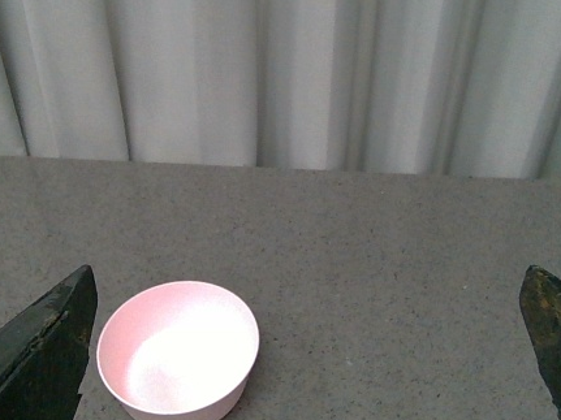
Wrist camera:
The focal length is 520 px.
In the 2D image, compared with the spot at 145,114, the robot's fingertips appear lower.
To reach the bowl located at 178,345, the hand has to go left.
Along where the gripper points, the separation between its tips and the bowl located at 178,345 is 22.8 centimeters.
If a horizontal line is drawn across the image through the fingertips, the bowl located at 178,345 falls below it.
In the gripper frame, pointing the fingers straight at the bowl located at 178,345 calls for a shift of 7.4 centimeters to the left and 28.7 centimeters down.
